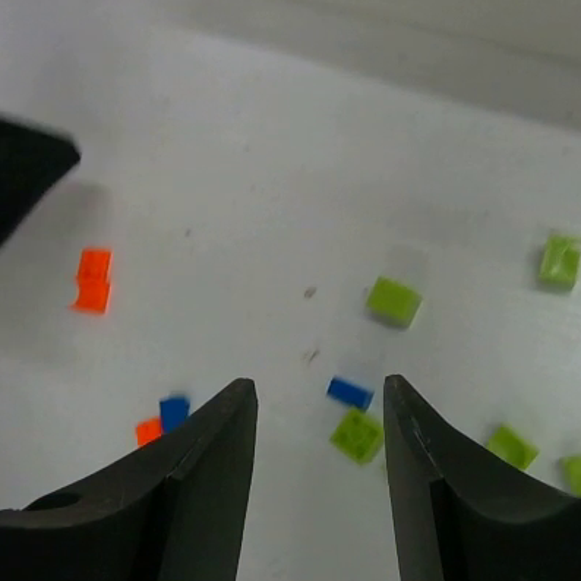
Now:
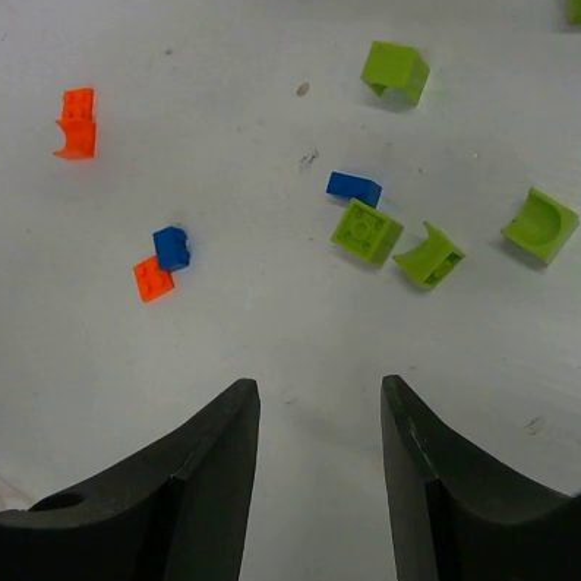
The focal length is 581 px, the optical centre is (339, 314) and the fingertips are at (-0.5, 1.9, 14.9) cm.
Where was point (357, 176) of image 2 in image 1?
[356, 386]
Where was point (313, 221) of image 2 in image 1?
[311, 414]
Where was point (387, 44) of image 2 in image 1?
[391, 281]
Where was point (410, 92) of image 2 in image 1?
[405, 317]
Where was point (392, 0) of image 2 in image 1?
[395, 233]
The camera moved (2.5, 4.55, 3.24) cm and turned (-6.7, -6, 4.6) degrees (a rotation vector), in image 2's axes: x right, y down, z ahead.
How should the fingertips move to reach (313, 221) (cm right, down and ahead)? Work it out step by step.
In image 1: (311, 414)
Lens distortion: small
With the camera's turn undone = (311, 414) rotated by (6.7, 6, -4.6) degrees = (377, 345)
Disparity in y = 345 − 221 = 124 px
Pixels from centre = 345 − 314 = 31 px
Depth = (focal length × move down − pixels from centre × move ahead) / disparity = (581 × 4.55 − 31 × 3.24) / 124 = (2643.55 − 100.44) / 124 = 2543.11 / 124 = 20.5 cm
Right of the camera = (x − centre x) × depth / focal length = (313 − 339) × 20.5 / 581 = -0.9 cm
Down from the camera = (y − centre y) × depth / focal length = (221 − 314) × 20.5 / 581 = -3.3 cm
From the fingertips = (right, down, depth) − fingertips = (-0.9, -3.3, 20.5) − (-0.5, 1.9, 14.9) = (-0.4, -5.2, 5.6) cm
Between the fingers? no
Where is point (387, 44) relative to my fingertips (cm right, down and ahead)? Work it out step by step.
In image 1: (391, 281)
Lens distortion: small
With the camera's turn undone = (391, 281) rotated by (6.7, 6, -4.6) degrees = (449, 204)
Disparity in y = 204 − 44 = 160 px
Pixels from centre = 204 − 314 = -110 px
Depth = (focal length × move down − pixels from centre × move ahead) / disparity = (581 × 4.55 − (-110) × 3.24) / 160 = (2643.55 − (-356.4)) / 160 = 2999.95 / 160 = 18.7 cm
Right of the camera = (x − centre x) × depth / focal length = (387 − 339) × 18.7 / 581 = 1.5 cm
Down from the camera = (y − centre y) × depth / focal length = (44 − 314) × 18.7 / 581 = -8.7 cm
From the fingertips = (right, down, depth) − fingertips = (1.5, -8.7, 18.7) − (-0.5, 1.9, 14.9) = (2.0, -10.6, 3.8) cm
Between the fingers? no
